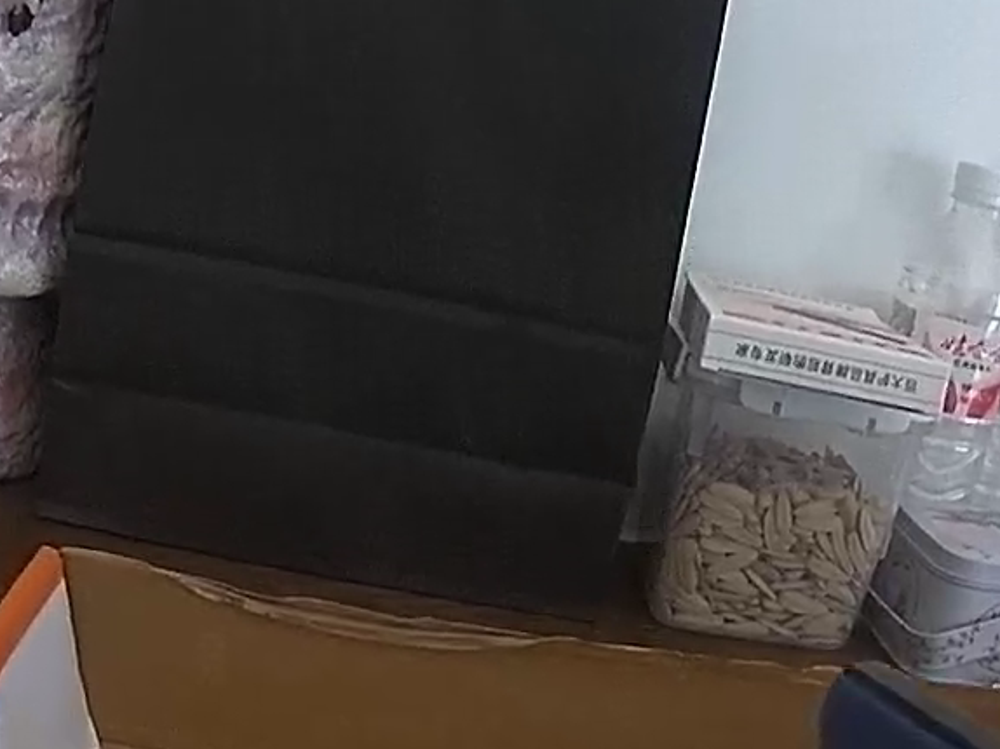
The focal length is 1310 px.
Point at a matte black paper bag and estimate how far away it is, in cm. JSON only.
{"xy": [401, 84], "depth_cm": 52.5}
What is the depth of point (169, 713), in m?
0.381
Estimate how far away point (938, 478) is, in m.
0.606
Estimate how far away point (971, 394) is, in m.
0.598
